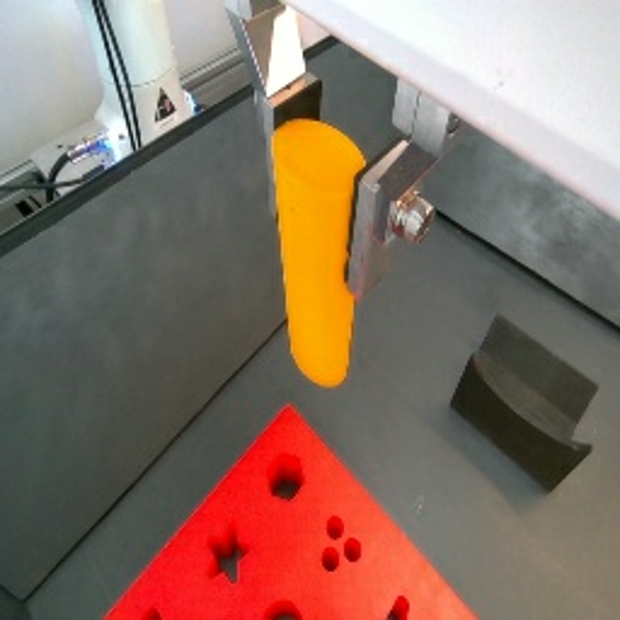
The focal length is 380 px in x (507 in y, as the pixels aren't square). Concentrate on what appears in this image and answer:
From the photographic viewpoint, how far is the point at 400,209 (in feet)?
0.367

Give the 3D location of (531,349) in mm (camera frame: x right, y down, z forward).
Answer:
(275, 33, 452)

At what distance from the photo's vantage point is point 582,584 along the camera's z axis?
0.356m

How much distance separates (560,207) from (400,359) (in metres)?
0.292

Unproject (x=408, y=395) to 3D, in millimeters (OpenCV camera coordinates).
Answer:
(127, 75, 458)

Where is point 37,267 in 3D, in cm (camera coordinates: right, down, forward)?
(-25.2, -3.2, 35.7)

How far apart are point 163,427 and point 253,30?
367 millimetres

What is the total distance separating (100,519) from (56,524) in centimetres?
3.8

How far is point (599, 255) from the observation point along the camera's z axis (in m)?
0.508

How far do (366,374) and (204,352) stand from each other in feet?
0.650

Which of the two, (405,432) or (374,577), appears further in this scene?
(405,432)

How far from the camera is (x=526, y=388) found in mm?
453

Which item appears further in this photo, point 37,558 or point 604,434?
point 604,434

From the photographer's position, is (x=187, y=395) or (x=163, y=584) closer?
(x=163, y=584)

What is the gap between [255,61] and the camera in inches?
4.86

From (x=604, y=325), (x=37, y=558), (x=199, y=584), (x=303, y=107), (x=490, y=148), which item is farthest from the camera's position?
(x=490, y=148)

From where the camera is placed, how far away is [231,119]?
46.8 centimetres

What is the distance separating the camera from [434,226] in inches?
23.94

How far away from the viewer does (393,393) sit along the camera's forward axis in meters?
0.459

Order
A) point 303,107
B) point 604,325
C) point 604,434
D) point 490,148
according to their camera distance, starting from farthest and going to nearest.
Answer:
point 490,148 → point 604,325 → point 604,434 → point 303,107

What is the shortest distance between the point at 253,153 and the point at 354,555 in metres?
0.364

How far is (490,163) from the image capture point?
578 mm

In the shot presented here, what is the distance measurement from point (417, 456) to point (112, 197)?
389mm
